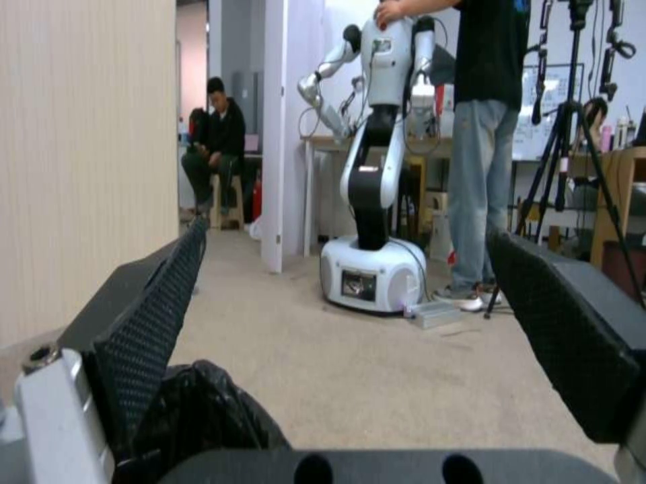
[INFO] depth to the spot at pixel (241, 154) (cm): 315
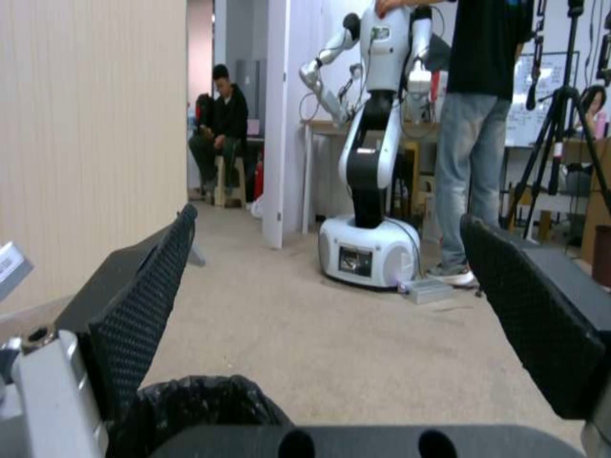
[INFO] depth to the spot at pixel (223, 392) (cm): 35
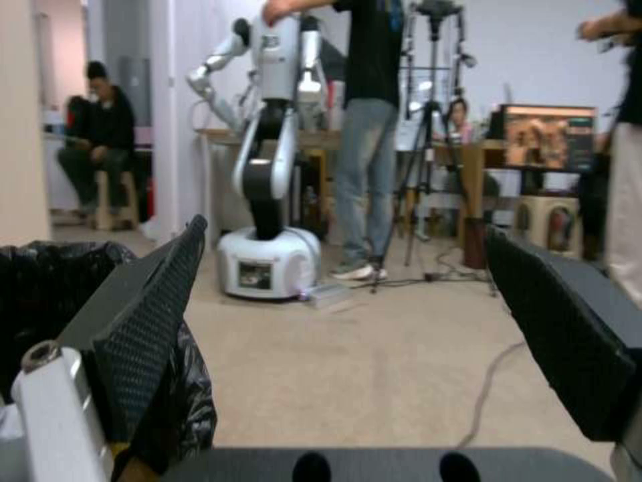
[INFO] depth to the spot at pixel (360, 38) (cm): 167
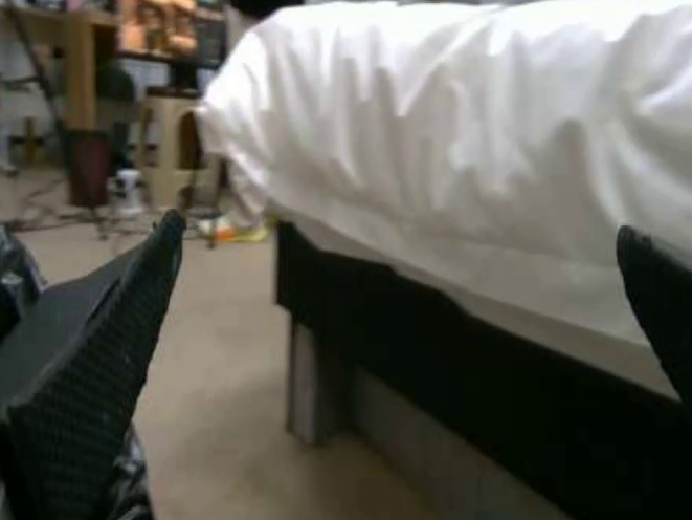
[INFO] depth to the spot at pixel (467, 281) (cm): 46
